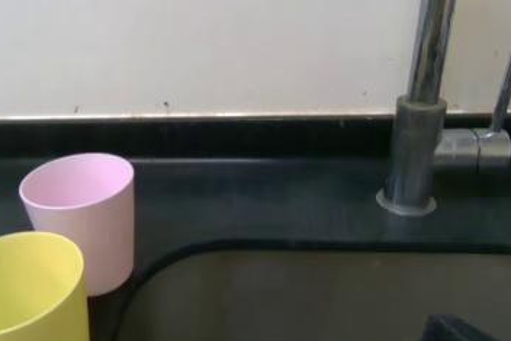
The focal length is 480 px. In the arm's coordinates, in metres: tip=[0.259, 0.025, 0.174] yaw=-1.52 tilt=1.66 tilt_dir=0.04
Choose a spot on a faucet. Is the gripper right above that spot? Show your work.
Faucet: pixel (428, 55)
Where the gripper would land: below the picture
Gap right in the picture ≈ 0.152 m
Gap up in the picture ≈ 0.279 m
Picture right, in the arm's axes = (cos(yaw), sin(yaw)) = (cos(-1.52), sin(-1.52)) = (0.051, -0.999)
Picture up, in the arm's axes = (-sin(yaw), cos(yaw)) = (0.999, 0.051)
Move = gap right * picture right + gap up * picture up = 0.152 * (0.051, -0.999) + 0.279 * (0.999, 0.051) = (0.286, -0.138) m
Target = tip + move = (0.259, 0.025) + (0.286, -0.138) = (0.545, -0.113) m
Distance to move = sqrt(0.286^2 + (-0.138)^2) = 0.318 m
Lined up (within 0.02 m)? 0.318 >= 0.02, so no
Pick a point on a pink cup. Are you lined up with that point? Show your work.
Pink cup: pixel (82, 218)
Where the gripper would land: below the picture
Gap right in the picture ≈ -0.085 m
Gap up in the picture ≈ 0.157 m
Picture right, in the arm's axes = (cos(yaw), sin(yaw)) = (cos(-1.52), sin(-1.52)) = (0.051, -0.999)
Picture up, in the arm's axes = (-sin(yaw), cos(yaw)) = (0.999, 0.051)
Move = gap right * picture right + gap up * picture up = -0.085 * (0.051, -0.999) + 0.157 * (0.999, 0.051) = (0.153, 0.093) m
Target = tip + move = (0.259, 0.025) + (0.153, 0.093) = (0.412, 0.118) m
Distance to move = sqrt(0.153^2 + 0.093^2) = 0.179 m
Lined up (within 0.02 m)? 0.179 >= 0.02, so no
